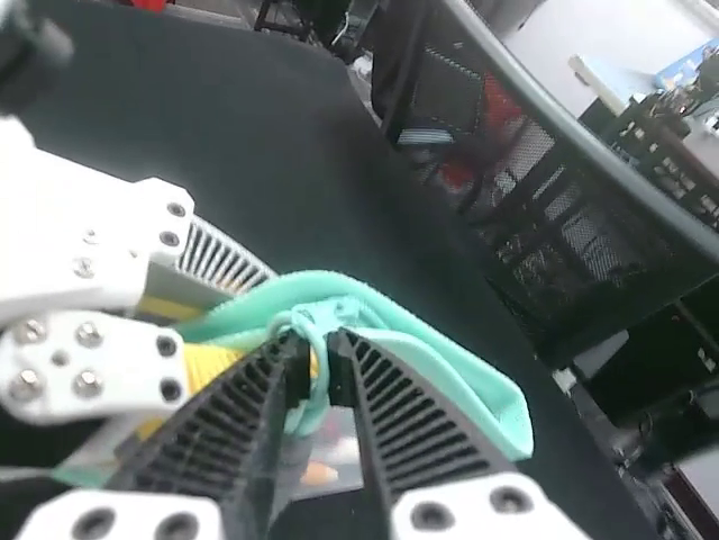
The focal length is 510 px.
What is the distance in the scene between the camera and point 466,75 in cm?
65.4

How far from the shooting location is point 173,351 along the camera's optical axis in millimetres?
124

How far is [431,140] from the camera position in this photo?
777mm

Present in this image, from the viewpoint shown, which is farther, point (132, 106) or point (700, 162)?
point (700, 162)

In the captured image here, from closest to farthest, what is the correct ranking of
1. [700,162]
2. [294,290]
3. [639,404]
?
[294,290] → [700,162] → [639,404]

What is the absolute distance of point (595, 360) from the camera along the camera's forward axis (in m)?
0.83

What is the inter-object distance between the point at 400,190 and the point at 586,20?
6.003ft

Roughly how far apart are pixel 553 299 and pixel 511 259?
0.265 ft

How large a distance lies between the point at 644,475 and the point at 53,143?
1.90m

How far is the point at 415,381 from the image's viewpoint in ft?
0.36

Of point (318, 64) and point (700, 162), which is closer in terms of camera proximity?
point (318, 64)

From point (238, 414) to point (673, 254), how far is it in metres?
0.58

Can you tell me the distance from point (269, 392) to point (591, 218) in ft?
1.94

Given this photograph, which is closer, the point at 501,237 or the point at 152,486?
the point at 152,486

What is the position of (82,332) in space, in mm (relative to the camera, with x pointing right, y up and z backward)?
(-51, -13, -97)

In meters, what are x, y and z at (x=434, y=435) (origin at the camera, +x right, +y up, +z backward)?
(0.015, -0.032, -0.095)

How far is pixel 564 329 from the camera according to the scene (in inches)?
28.54

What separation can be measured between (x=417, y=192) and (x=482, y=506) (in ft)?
1.86

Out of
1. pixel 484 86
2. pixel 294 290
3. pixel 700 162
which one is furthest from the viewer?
pixel 700 162

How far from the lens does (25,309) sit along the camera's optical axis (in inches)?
3.71

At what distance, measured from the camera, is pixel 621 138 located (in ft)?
4.32

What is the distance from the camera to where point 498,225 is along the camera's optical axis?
2.425ft

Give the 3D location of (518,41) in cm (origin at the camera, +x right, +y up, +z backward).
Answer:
(71.0, 95.2, -219.8)
